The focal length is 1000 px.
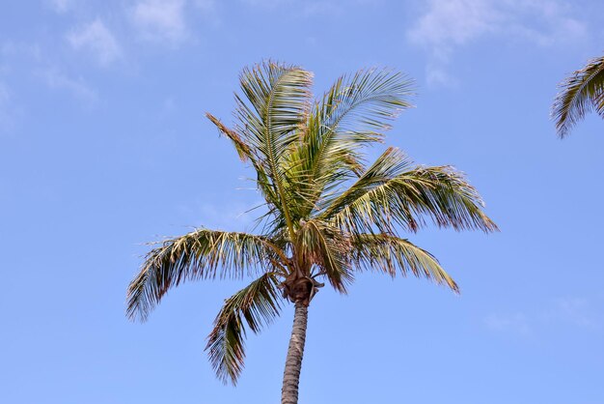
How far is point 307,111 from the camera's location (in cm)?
1625

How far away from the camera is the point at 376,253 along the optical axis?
619 inches

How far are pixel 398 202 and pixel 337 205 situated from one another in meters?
0.99

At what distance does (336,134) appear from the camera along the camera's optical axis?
53.7 feet

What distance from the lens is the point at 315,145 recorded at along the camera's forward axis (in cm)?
1623

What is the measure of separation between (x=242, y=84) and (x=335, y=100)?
1558mm

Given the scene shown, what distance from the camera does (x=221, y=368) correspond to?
16.7 metres

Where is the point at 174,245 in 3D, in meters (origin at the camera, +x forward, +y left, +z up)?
(15.55, 1.98, -0.66)

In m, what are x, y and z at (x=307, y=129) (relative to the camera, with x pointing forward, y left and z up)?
(16.17, -0.09, 1.17)

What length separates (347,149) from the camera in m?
16.3

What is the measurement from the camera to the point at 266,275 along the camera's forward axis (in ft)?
52.3

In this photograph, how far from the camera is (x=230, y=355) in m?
16.5

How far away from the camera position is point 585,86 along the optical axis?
685 inches

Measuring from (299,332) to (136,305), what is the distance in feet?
8.97

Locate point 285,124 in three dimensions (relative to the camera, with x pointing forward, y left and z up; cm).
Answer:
(1623, 27, 125)

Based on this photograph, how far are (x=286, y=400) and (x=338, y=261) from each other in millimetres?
2129

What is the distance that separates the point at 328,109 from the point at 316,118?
12.2 inches

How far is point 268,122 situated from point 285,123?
0.31m
